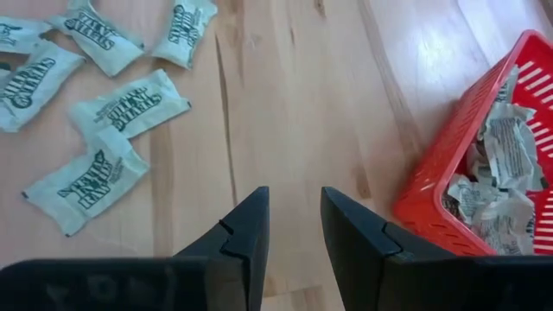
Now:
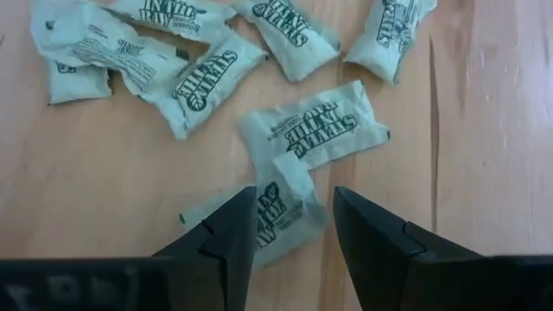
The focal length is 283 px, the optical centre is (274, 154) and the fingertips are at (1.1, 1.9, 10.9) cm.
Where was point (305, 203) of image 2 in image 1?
[125, 158]
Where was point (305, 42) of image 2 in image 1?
[113, 46]
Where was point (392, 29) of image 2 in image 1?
[181, 30]
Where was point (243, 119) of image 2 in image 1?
[72, 109]
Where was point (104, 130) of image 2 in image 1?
out of view
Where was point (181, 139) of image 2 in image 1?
[11, 132]
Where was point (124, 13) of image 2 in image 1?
out of view
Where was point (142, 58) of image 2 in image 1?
out of view
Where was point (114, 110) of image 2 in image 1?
out of view
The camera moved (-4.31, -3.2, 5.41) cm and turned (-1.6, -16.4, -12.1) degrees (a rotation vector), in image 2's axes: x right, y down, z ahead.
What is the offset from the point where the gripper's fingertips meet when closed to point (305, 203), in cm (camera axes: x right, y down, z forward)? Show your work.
Same point in image 1: (125, 158)
Lens distortion: small
Without the rotation = (125, 158) rotated by (1.6, 16.4, 12.1) degrees = (219, 130)
Parallax in x = 219 − 305 = -86 px
Pixels from centre = 219 − 274 = -55 px
Depth = (focal length × move right − pixels from centre × move ahead) ÷ parallax = (283 × (-4.31) − (-55) × 5.41) ÷ (-86) = (-1219.73 − (-297.55)) ÷ (-86) = -922.18 ÷ (-86) = 10.7 cm
Right of the camera = (x − centre x) × depth ÷ focal length = (305 − 274) × 10.7 ÷ 283 = 1.2 cm
Down from the camera = (y − centre y) × depth ÷ focal length = (203 − 154) × 10.7 ÷ 283 = 1.9 cm
Offset = (right, down, depth) − fingertips = (1.2, 1.9, 10.7) − (1.1, 1.9, 10.9) = (0.1, 0.0, -0.2) cm
If I closed now, would that point be between the fingertips? yes
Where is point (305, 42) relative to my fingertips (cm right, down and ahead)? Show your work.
Same point in image 1: (113, 46)
Lens distortion: small
Without the rotation = (113, 46) rotated by (1.6, 16.4, 12.1) degrees = (229, 27)
Parallax in x = 229 − 305 = -76 px
Pixels from centre = 229 − 274 = -45 px
Depth = (focal length × move right − pixels from centre × move ahead) ÷ parallax = (283 × (-4.31) − (-45) × 5.41) ÷ (-76) = (-1219.73 − (-243.45)) ÷ (-76) = -976.28 ÷ (-76) = 12.8 cm
Right of the camera = (x − centre x) × depth ÷ focal length = (305 − 274) × 12.8 ÷ 283 = 1.4 cm
Down from the camera = (y − centre y) × depth ÷ focal length = (42 − 154) × 12.8 ÷ 283 = -5.1 cm
Offset = (right, down, depth) − fingertips = (1.4, -5.1, 12.8) − (1.1, 1.9, 10.9) = (0.3, -7.0, 1.9) cm
If I closed now, would that point be between the fingertips? no
